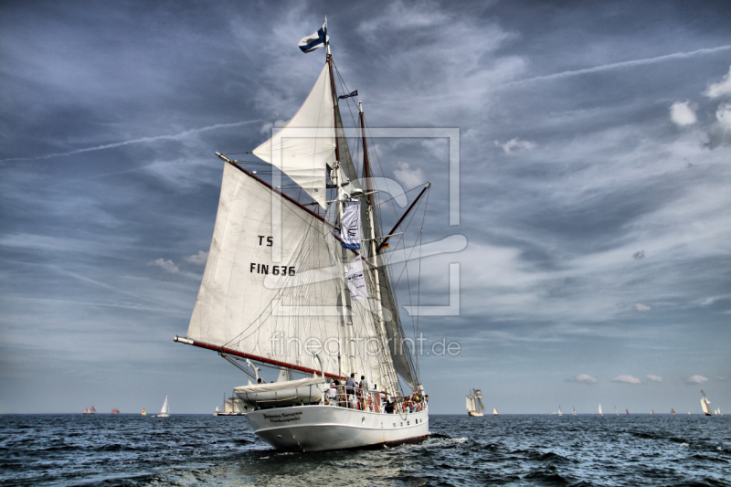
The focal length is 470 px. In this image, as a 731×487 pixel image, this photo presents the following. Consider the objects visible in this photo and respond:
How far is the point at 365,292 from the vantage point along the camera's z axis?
33.2 metres

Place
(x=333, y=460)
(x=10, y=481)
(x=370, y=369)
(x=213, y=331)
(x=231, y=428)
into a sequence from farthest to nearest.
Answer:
1. (x=231, y=428)
2. (x=370, y=369)
3. (x=213, y=331)
4. (x=333, y=460)
5. (x=10, y=481)

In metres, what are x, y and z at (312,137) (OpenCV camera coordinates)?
(-4.20, -8.47, 37.78)

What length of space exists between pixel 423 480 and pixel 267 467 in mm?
6907

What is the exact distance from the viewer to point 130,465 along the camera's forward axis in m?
22.9

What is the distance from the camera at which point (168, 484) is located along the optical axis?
17.1 meters

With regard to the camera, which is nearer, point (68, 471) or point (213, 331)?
point (68, 471)

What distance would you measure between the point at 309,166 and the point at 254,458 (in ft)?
71.1

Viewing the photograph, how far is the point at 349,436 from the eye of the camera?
24.7 meters

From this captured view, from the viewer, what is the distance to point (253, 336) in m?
30.9

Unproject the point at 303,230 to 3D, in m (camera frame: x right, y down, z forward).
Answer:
(-4.55, -0.94, 34.91)

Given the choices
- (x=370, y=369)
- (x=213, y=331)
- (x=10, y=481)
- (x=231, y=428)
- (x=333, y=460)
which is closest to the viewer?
(x=10, y=481)

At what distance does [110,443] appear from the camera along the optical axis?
38.2 metres

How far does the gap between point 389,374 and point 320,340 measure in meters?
7.57

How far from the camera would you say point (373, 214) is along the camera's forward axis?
43.8 meters

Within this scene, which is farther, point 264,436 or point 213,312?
point 213,312

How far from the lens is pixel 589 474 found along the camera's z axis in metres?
21.9

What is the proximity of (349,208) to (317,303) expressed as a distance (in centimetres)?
729

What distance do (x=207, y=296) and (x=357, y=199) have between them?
44.2ft

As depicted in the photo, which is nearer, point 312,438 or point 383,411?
point 312,438

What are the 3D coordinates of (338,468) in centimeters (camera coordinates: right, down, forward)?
(-117, 975, 2052)

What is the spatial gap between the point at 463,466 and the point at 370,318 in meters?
14.8

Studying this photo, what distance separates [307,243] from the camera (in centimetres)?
3478
